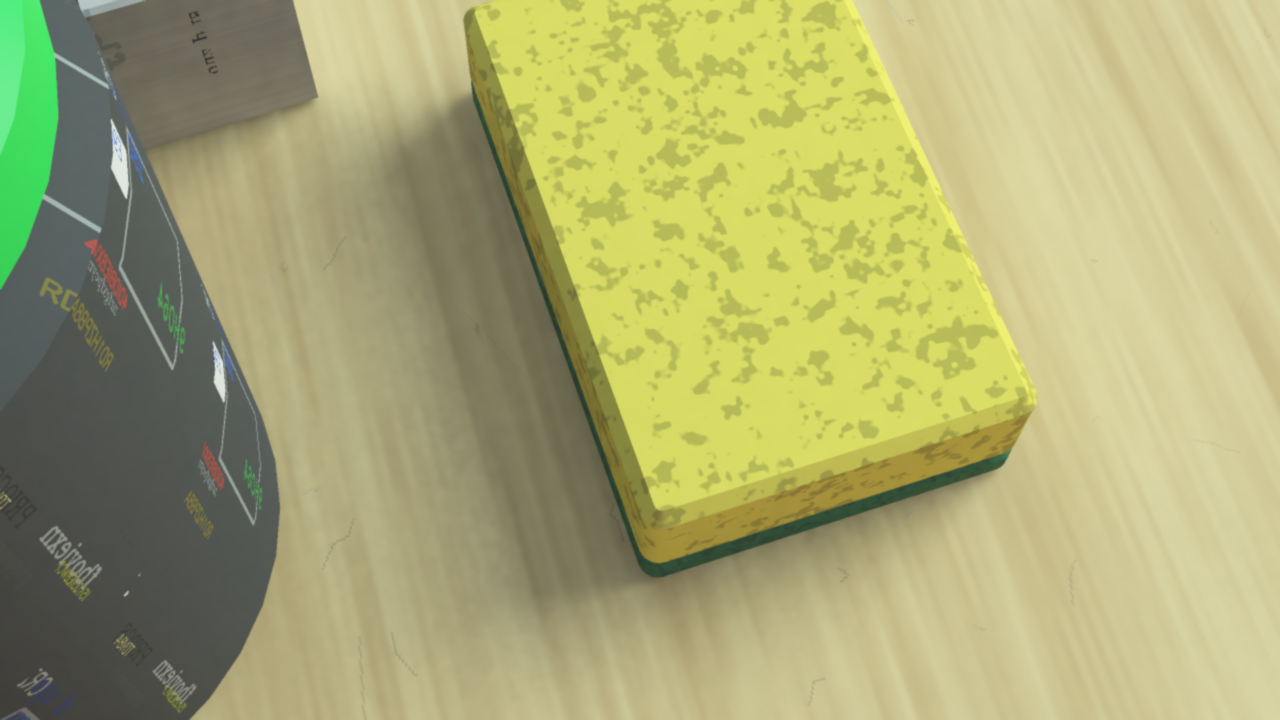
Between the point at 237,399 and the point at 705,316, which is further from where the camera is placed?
the point at 705,316

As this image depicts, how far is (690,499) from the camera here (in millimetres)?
256

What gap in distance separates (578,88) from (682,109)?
0.017 m

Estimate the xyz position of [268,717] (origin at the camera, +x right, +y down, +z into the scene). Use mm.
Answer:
(-54, 52, 267)

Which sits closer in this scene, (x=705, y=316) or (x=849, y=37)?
(x=705, y=316)

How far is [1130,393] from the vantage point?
0.291 m

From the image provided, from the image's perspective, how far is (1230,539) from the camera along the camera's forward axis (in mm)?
281

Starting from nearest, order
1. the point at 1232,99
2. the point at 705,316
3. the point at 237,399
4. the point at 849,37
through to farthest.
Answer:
the point at 237,399 → the point at 705,316 → the point at 849,37 → the point at 1232,99

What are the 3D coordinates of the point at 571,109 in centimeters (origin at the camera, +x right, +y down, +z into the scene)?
(-1.1, -3.9, 28.3)

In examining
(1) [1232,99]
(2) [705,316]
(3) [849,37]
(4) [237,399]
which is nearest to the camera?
(4) [237,399]

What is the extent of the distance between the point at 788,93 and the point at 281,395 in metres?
0.093

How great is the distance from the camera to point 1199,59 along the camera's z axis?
318mm

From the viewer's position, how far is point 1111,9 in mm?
322

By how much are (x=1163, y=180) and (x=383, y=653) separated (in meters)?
0.151

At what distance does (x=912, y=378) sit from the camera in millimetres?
264

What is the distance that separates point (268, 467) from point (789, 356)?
0.256 feet

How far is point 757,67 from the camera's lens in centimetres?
28.6

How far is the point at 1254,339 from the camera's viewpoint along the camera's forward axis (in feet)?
0.970

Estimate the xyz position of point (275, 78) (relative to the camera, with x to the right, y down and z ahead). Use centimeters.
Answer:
(-6.0, -4.7, 30.2)

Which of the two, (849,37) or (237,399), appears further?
(849,37)

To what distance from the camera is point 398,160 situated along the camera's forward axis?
30.7cm

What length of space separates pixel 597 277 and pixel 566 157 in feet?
0.069

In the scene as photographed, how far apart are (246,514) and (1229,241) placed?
0.544 feet
